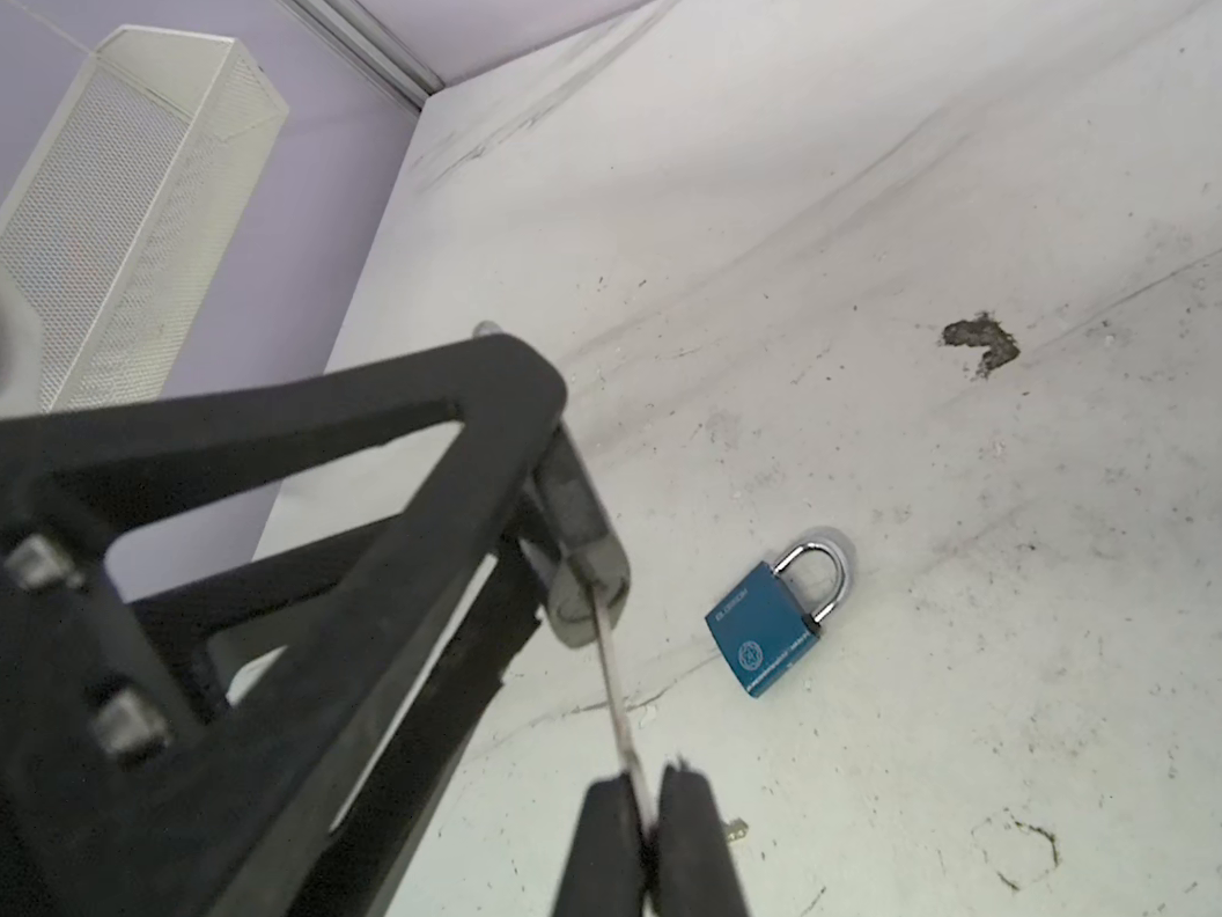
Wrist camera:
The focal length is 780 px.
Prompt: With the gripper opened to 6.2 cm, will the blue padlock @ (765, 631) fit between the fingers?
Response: Yes.

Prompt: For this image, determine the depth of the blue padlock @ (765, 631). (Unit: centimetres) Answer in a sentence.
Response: I'd say 30.8 cm.

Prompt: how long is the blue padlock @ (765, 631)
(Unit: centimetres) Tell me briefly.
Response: Best guess, 6.3 cm.

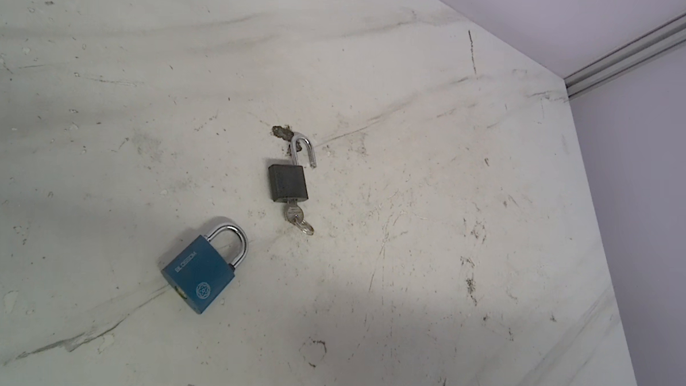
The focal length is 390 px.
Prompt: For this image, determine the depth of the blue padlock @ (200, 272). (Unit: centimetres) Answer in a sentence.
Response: I'd say 26.0 cm.

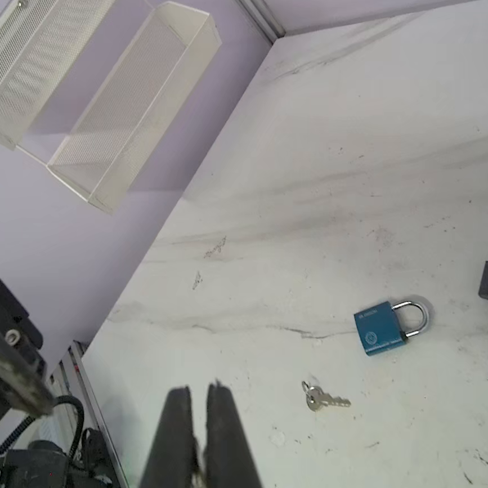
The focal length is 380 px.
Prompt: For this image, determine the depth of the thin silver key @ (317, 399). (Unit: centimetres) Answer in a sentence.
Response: I'd say 36.3 cm.

